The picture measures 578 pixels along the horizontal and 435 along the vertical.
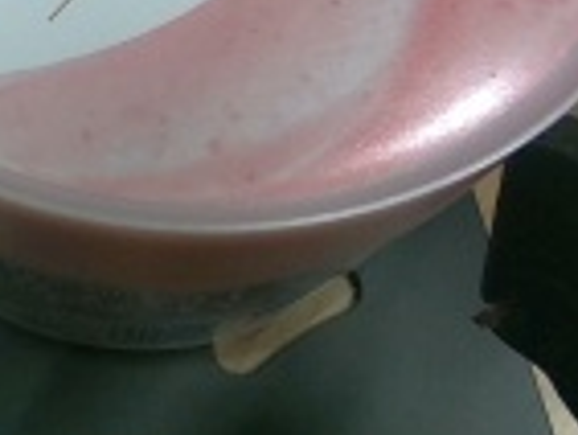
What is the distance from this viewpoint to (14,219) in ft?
0.215

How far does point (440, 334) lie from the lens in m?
0.152

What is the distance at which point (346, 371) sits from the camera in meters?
0.148

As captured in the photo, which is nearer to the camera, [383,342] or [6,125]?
[6,125]

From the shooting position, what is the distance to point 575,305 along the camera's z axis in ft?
0.286

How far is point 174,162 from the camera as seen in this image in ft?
0.214

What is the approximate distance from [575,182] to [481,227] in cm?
7.5

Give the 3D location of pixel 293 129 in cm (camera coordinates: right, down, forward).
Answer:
(0.0, -0.7, 6.8)

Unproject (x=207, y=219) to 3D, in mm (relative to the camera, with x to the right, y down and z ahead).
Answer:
(-6, 0, 64)

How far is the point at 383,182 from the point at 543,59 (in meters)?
0.017

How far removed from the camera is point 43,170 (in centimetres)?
6.3

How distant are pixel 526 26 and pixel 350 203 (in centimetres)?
2.1

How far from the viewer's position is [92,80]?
66 millimetres

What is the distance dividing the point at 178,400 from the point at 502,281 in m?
0.065

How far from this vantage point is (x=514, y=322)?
0.095m

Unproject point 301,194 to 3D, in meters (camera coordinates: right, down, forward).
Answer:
(0.001, -0.002, 0.067)

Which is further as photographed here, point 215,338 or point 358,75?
point 215,338

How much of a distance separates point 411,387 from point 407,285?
1.6cm

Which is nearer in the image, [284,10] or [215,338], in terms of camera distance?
[284,10]

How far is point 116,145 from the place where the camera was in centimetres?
6.5
